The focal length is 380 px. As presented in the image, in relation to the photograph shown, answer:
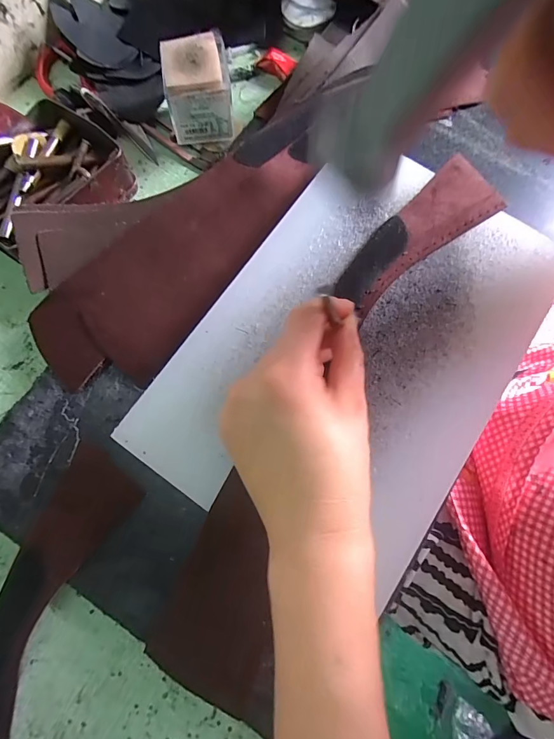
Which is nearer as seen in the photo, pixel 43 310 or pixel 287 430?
pixel 287 430

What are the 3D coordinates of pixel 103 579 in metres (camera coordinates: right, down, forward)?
(-0.115, 0.139, 0.252)

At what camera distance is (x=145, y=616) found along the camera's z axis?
247mm

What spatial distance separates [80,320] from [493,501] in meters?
0.384

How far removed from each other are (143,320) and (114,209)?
0.323 feet

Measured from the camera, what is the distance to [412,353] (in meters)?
0.262

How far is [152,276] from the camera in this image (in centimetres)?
29.0

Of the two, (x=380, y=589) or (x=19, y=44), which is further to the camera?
(x=19, y=44)

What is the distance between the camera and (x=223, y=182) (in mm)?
303

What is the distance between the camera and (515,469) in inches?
13.13

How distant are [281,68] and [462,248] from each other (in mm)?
258

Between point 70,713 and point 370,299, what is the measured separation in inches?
13.62

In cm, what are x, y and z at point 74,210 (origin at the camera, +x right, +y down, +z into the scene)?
(-16.0, -12.5, 29.9)

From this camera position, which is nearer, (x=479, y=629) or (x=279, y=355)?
(x=279, y=355)

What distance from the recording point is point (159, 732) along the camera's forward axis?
25.3cm

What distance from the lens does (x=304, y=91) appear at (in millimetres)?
325

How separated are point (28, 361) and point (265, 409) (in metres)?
0.248

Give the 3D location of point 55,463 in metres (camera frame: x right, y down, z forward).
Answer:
(-0.157, 0.067, 0.270)

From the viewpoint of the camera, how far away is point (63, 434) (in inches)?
10.81

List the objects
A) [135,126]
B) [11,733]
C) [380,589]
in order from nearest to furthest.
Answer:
[380,589] → [11,733] → [135,126]

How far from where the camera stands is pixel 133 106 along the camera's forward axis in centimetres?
36.1

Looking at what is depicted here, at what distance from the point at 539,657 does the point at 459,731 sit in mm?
836

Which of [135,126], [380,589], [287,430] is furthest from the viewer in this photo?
[135,126]
